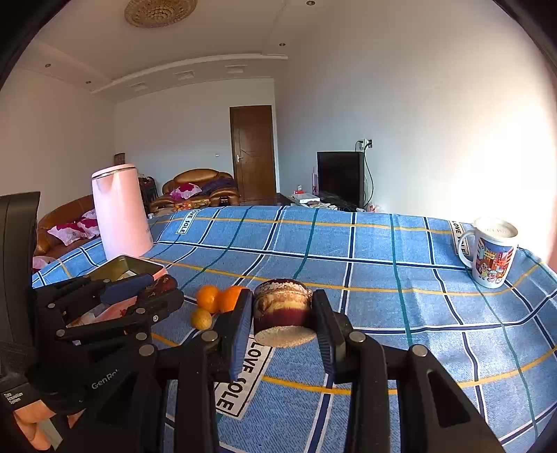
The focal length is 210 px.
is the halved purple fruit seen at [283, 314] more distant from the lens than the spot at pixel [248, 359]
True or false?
false
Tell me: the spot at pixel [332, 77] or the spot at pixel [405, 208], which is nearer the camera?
the spot at pixel [405, 208]
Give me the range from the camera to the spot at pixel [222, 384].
15.4 cm
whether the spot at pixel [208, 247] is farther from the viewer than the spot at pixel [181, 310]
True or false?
true
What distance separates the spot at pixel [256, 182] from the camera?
443.3 cm
